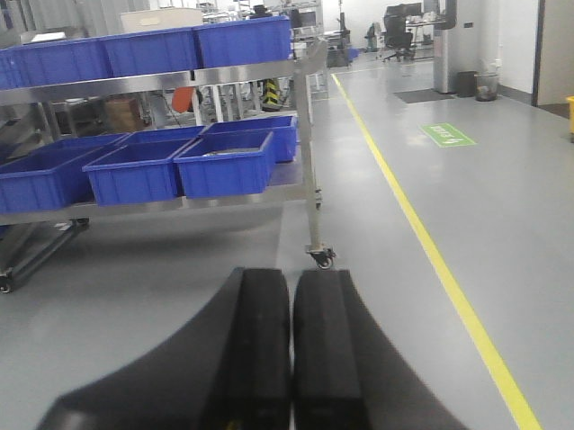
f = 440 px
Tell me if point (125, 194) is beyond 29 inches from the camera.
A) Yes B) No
A
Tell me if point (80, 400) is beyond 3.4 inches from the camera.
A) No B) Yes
A
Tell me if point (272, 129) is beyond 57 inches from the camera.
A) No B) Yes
B
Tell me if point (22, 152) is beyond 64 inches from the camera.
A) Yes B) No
A
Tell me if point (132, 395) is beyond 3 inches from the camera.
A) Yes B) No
B
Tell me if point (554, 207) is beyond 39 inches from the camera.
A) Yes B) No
A
